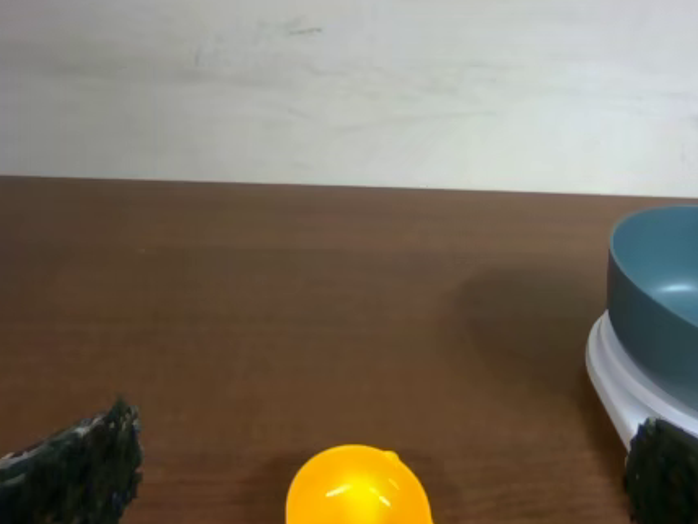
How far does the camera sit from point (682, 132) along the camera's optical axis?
0.579 meters

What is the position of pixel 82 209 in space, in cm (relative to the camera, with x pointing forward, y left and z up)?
(56.5, 27.3, 5.5)

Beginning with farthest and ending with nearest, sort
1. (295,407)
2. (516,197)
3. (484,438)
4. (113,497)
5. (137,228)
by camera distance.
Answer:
(516,197)
(137,228)
(295,407)
(484,438)
(113,497)

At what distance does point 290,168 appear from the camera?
2.031ft

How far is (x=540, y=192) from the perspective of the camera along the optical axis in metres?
0.624

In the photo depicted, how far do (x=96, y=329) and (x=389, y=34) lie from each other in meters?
0.389

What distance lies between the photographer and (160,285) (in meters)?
0.445

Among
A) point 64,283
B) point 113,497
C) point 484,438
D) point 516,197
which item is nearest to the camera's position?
point 113,497

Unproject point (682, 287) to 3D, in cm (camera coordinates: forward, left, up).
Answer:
(35.9, -23.9, -1.8)

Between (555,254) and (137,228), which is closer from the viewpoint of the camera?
(555,254)

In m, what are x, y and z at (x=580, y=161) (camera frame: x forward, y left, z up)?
(0.602, -0.273, 0.118)

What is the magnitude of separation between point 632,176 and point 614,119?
0.079 m

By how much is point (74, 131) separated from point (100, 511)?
60.8 centimetres

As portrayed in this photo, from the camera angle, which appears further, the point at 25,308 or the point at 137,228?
the point at 137,228

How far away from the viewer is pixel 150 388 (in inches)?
13.60

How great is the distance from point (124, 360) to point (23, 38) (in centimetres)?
39.2

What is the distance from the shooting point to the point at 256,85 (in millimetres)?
572

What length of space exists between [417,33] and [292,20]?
0.421ft

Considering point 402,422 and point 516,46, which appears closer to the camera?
point 402,422

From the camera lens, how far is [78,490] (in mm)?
82

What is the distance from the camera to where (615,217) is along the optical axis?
570 mm

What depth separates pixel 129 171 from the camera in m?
0.626

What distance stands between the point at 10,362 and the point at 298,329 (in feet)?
0.621
